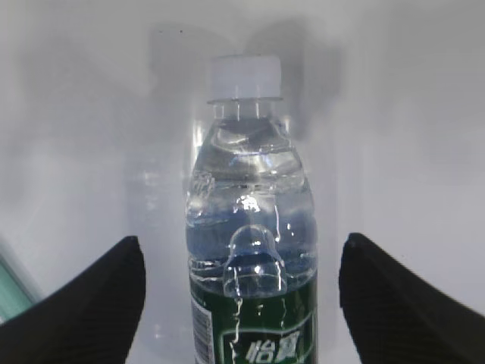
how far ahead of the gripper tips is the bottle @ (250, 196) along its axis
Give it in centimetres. 3.6 centimetres
